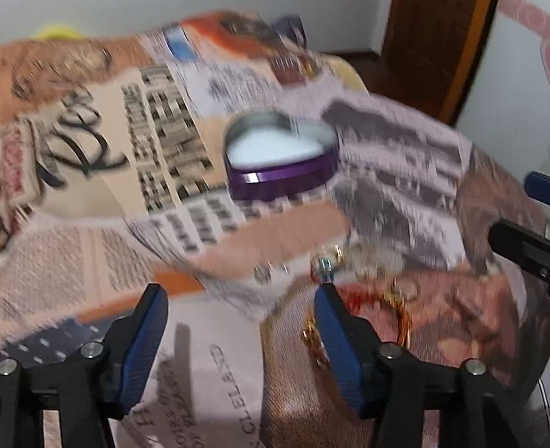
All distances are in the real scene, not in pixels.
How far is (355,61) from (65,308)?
231.3 centimetres

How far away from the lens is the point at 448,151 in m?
0.298

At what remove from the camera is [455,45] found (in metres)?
1.388

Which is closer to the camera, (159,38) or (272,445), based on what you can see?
(272,445)

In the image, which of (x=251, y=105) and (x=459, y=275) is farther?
(x=251, y=105)

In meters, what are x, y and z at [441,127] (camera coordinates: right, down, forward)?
(0.218, -0.120, 0.340)

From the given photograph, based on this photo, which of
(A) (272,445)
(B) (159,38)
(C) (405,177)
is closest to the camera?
(A) (272,445)

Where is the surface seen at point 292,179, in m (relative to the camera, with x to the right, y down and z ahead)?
(0.014, -0.034, 0.232)

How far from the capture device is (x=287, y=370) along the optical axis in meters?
0.144

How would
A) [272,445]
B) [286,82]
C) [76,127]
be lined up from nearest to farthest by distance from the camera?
[272,445]
[76,127]
[286,82]

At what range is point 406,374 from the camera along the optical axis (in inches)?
2.68

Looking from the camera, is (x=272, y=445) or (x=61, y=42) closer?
(x=272, y=445)

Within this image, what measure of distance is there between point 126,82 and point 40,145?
0.144 meters

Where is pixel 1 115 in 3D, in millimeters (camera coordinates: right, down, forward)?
(-469, -188, 347)

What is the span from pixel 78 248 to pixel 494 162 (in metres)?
0.440

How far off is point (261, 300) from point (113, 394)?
0.126 meters

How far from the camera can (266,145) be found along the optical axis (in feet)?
0.845

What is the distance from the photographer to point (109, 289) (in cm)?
15.1

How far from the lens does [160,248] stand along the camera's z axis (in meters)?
0.204

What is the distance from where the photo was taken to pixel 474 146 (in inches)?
12.68

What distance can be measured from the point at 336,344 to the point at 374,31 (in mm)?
2417

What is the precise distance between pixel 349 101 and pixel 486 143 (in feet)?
3.424

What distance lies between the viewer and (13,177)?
0.708 ft
